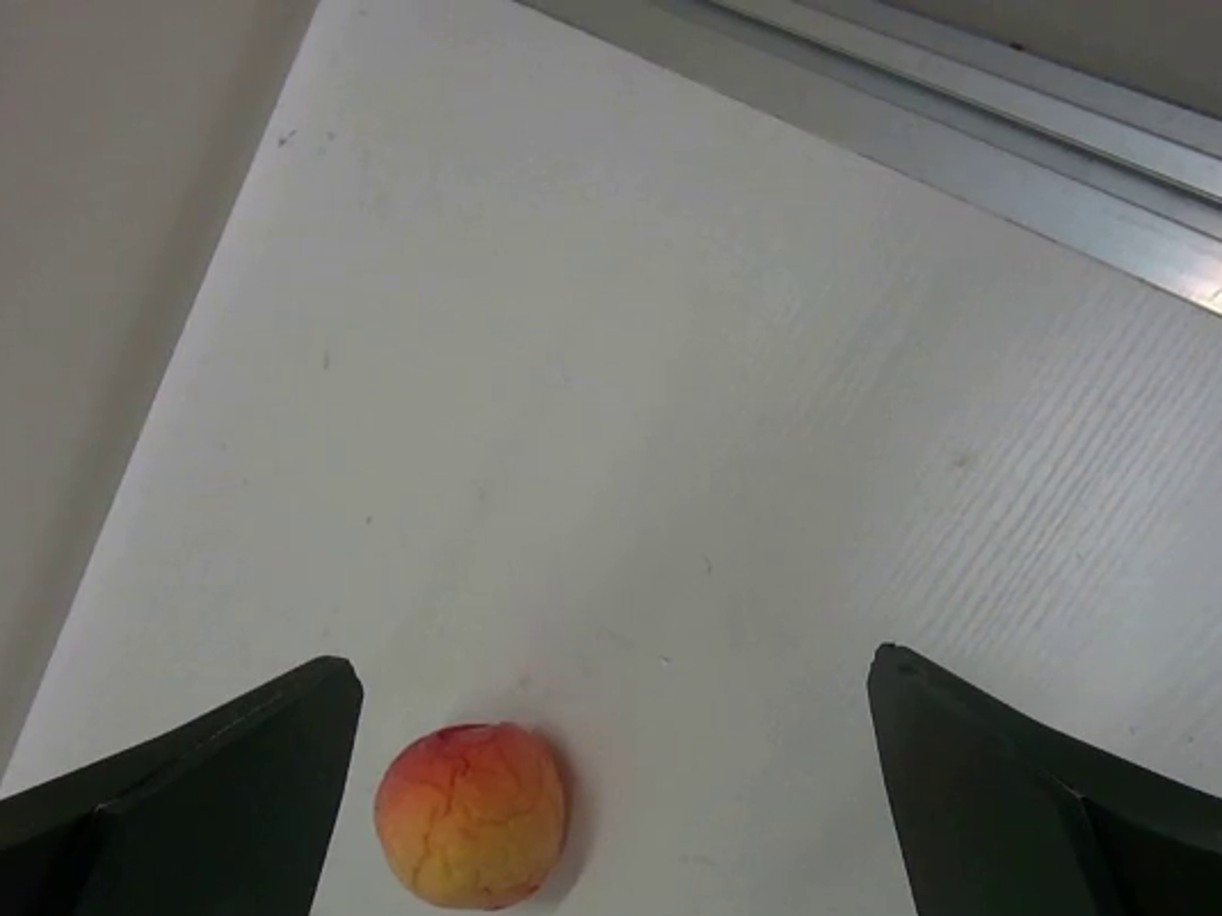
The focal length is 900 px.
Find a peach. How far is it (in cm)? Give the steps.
Position in the image: (471, 800)
Edge pixels: (375, 815), (565, 815)
Size in the image = 565 - 375 = 190 px
Physical size ~ 6.5 cm
Depth = focal length * physical size / size in the image = 900 * 6.5 / 190 = 30.8 cm
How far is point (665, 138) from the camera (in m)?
0.338
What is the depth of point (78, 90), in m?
0.442
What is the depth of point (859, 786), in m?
0.276
